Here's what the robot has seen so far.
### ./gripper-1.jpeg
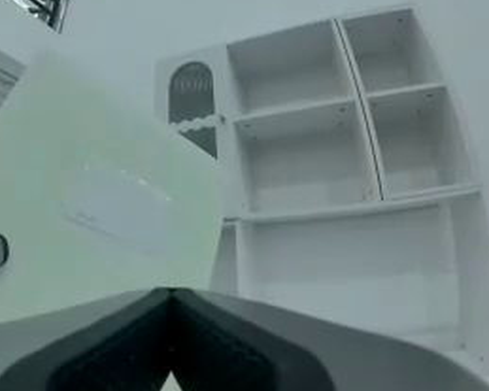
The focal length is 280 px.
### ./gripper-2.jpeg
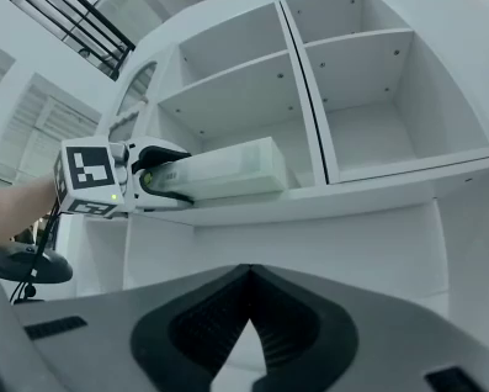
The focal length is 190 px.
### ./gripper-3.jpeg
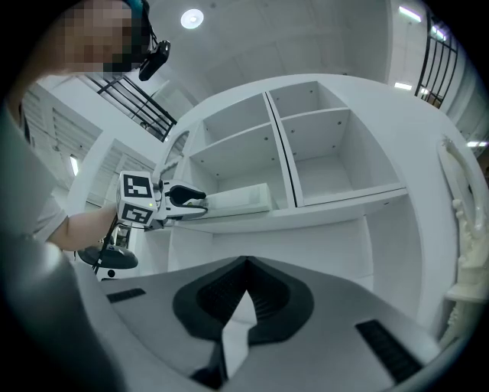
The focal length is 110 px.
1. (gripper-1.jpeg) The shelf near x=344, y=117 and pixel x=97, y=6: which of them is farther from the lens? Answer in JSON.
{"result": "pixel x=97, y=6"}
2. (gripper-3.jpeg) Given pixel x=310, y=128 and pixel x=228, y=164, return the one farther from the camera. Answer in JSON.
{"result": "pixel x=228, y=164"}
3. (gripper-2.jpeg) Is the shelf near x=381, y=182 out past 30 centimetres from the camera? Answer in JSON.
{"result": false}
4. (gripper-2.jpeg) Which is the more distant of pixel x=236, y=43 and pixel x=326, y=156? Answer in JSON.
{"result": "pixel x=236, y=43"}
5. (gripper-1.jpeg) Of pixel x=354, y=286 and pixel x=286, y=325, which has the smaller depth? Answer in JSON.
{"result": "pixel x=286, y=325"}
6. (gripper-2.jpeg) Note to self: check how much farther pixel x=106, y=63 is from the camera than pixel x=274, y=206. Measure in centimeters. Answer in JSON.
{"result_cm": 126.7}
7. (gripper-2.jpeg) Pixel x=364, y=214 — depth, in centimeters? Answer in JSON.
{"result_cm": 41.0}
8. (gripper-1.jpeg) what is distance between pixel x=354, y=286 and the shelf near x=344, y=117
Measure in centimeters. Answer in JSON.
{"result_cm": 56.7}
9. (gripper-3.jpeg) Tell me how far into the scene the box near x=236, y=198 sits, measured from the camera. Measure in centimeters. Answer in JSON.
{"result_cm": 27.8}
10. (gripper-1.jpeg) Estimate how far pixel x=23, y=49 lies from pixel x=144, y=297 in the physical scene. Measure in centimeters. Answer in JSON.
{"result_cm": 212.3}
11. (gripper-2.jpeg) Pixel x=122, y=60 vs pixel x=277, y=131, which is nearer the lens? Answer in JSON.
{"result": "pixel x=277, y=131"}
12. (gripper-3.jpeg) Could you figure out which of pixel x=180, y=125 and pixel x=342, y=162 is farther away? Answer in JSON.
{"result": "pixel x=180, y=125"}
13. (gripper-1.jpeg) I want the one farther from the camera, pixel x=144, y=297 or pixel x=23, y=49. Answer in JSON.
{"result": "pixel x=23, y=49"}
